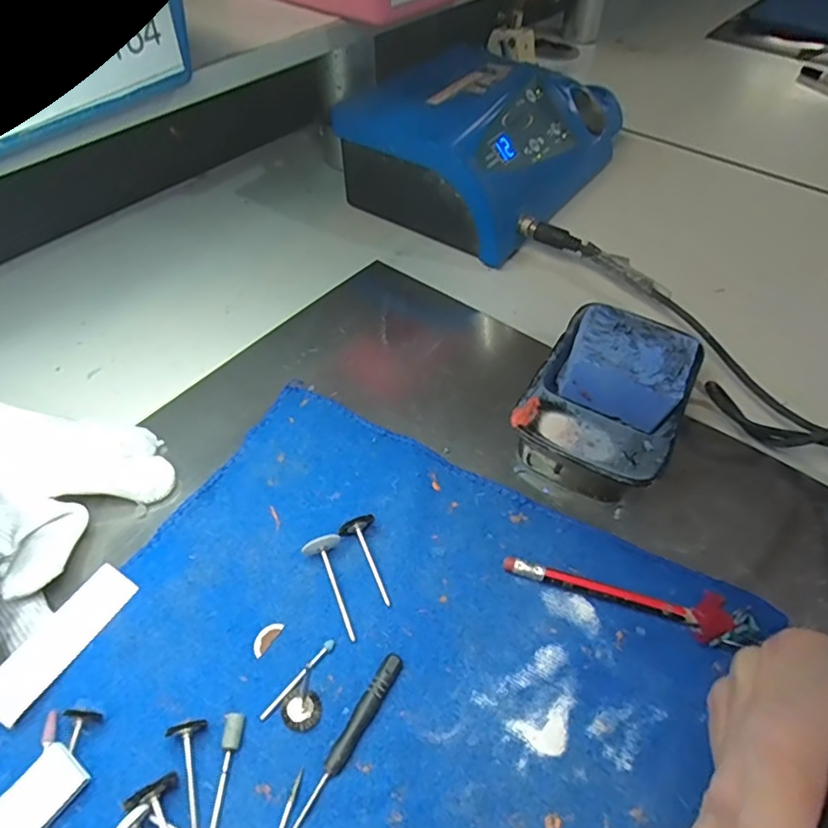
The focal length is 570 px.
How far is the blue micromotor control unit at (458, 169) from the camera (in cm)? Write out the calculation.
Edge pixels: (340, 102), (568, 202)
Physical size across the line of sight ≈ 21.6 cm
Size in the image = √((568 − 340)² + (202 − 102)²) = 249 px
Depth = focal length × physical size ÷ size in the image = 570 × 21.6 ÷ 249 = 49.4 cm
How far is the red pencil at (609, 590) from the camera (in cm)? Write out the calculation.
Edge pixels: (502, 563), (693, 617)
Physical size across the line of sight ≈ 9.2 cm
Size in the image = √((693 − 502)² + (617 − 563)²) = 198 px
Depth = focal length × physical size ÷ size in the image = 570 × 9.2 ÷ 198 = 26.5 cm
